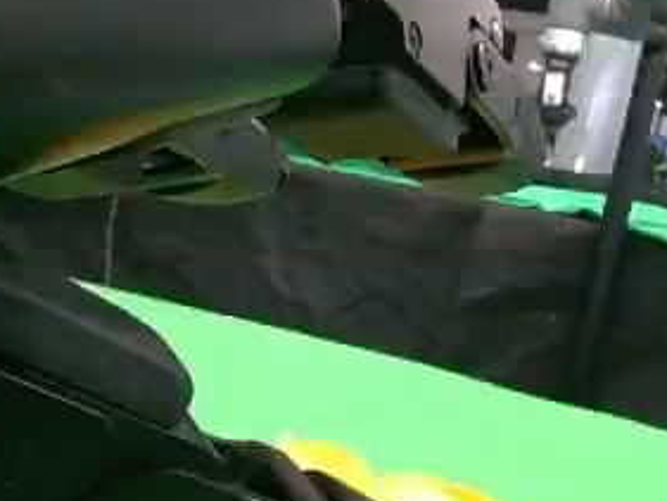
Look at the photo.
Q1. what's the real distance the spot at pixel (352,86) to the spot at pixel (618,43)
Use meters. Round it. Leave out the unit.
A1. 1.55

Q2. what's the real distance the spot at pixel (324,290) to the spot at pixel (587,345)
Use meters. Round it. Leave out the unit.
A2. 0.28

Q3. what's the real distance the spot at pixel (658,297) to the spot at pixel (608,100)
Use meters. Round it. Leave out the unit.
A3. 0.81

